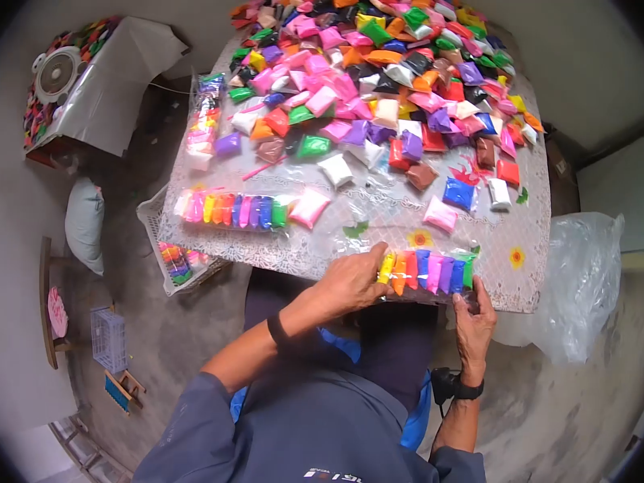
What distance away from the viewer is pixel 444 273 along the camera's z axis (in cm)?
38.9

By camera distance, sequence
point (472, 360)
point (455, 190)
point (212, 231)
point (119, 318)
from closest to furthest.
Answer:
1. point (472, 360)
2. point (455, 190)
3. point (212, 231)
4. point (119, 318)

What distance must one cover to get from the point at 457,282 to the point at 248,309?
0.467 meters

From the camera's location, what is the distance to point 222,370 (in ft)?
0.989

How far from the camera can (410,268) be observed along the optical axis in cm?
39.5

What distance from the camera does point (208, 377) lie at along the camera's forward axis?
0.287m

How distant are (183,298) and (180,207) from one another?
2.869ft

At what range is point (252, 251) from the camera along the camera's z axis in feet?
1.571

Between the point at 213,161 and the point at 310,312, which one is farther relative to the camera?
the point at 213,161

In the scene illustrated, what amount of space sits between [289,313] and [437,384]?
289mm

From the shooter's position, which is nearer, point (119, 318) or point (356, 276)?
point (356, 276)

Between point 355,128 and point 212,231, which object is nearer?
point 355,128

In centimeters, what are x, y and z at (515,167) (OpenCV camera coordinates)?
(42.5, -16.3, 40.5)

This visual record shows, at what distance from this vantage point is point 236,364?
0.303 meters

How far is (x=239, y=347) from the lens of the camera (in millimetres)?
314

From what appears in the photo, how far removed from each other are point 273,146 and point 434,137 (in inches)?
12.96

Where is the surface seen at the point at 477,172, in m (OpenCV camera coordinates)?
(0.326, -0.145, 0.431)

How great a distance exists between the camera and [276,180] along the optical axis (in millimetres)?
484

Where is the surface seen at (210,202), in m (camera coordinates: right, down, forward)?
(-0.221, -0.078, 0.455)

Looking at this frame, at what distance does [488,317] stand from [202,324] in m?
1.214

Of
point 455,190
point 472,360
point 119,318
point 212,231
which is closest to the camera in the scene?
point 472,360

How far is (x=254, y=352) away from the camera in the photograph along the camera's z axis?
0.307 m

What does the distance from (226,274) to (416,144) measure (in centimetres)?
98.9
